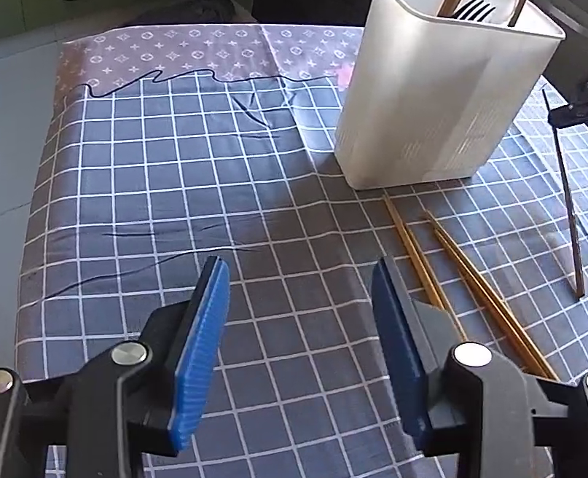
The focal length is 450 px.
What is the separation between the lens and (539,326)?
30.4 cm

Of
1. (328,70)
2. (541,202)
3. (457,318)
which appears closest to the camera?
(457,318)

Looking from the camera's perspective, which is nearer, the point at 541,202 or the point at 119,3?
the point at 541,202

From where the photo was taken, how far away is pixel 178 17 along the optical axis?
1.65m

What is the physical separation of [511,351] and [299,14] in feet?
4.75

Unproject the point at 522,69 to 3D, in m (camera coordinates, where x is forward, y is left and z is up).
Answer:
(0.273, -0.164, 0.115)

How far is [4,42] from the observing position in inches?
52.47

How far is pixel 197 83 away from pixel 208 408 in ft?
0.95

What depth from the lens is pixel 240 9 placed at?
66.67 inches

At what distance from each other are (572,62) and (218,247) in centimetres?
88.3

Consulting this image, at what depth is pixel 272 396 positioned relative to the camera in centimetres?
25.0

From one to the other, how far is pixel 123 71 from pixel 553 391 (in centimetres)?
42.4

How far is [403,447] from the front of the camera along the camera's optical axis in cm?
24.2

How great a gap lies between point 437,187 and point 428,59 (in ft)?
0.48

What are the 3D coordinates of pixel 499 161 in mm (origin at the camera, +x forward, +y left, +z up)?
(408, -204, 71)

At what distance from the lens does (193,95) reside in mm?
382

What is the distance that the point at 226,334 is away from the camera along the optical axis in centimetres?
26.7

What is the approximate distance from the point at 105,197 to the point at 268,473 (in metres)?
0.21

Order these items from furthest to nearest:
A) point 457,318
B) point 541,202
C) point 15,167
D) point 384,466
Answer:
point 15,167, point 541,202, point 457,318, point 384,466

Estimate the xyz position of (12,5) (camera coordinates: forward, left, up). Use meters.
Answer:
(1.238, 1.051, 0.802)

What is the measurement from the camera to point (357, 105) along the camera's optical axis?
0.30 metres

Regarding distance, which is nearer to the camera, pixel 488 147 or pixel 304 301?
pixel 304 301

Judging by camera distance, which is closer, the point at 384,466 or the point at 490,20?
the point at 384,466
